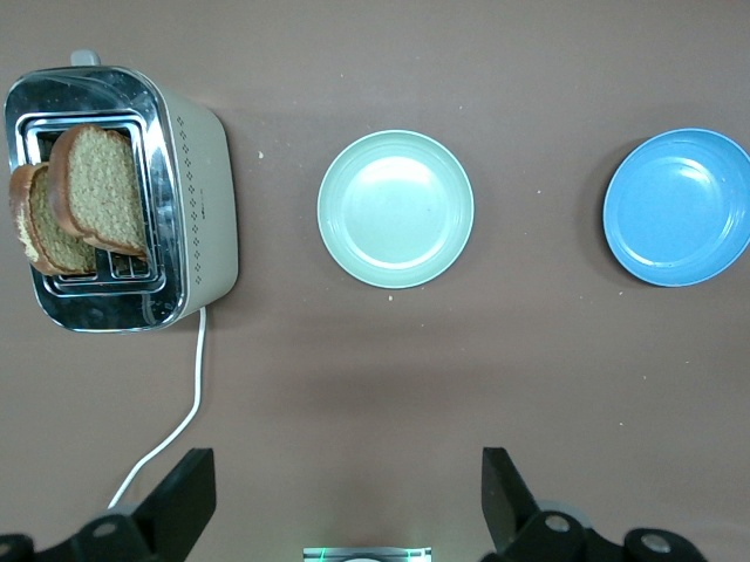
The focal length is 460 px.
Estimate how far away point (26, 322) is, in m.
0.634
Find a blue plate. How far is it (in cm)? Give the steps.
Pixel: (677, 193)
Endpoints: (676, 130), (676, 286)
Span in pixels = 286 - 130 = 156 px
Actual span: about 19.6 cm
Depth = focal length * actual span / span in pixels = 460 * 19.6 / 156 = 57.8 cm
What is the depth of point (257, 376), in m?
0.642
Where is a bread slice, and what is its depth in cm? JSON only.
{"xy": [53, 251], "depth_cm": 40.7}
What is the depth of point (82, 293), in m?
0.438
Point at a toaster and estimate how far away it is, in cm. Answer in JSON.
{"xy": [178, 139], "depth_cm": 43.5}
